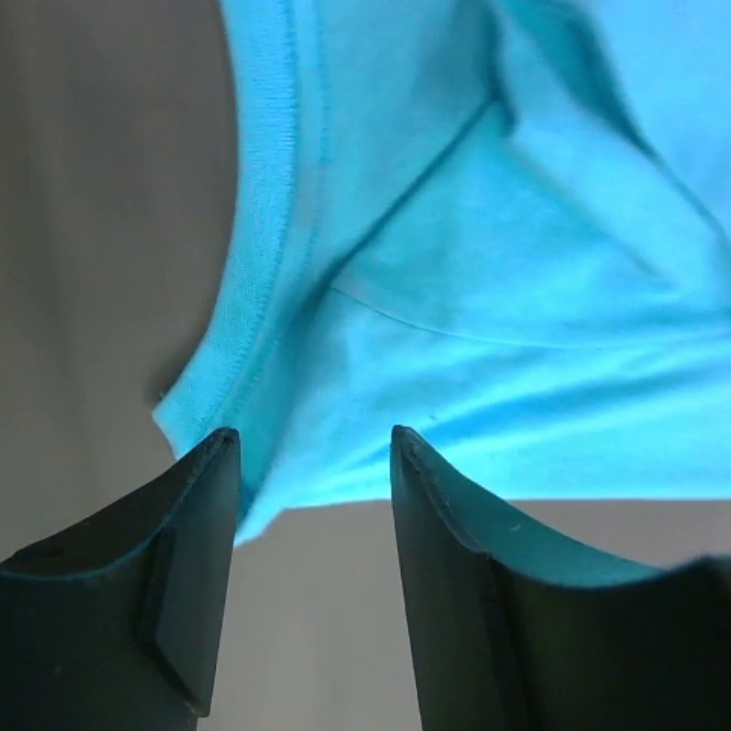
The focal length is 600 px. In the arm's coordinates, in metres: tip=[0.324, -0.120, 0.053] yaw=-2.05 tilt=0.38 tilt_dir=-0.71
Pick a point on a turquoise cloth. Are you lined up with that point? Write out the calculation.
Turquoise cloth: at (509, 247)
Spot straight below the gripper: (304, 378)
Gap right in the picture ≈ 0.056 m
Gap up in the picture ≈ 0.039 m
Picture right, in the arm's axes = (cos(yaw), sin(yaw)) = (cos(-2.05), sin(-2.05)) = (-0.461, -0.887)
Picture up, in the arm's axes = (-sin(yaw), cos(yaw)) = (0.887, -0.461)
Move = gap right × picture right + gap up × picture up = 0.056 × (-0.461, -0.887) + 0.039 × (0.887, -0.461) = (0.009, -0.068) m
New position = tip + move = (0.324, -0.120) + (0.009, -0.068) = (0.333, -0.188) m
Length of the move = √(0.009² + (-0.068)²) = 0.069 m
Lined up (within 0.02 m)? 0.069 ≥ 0.02, so no
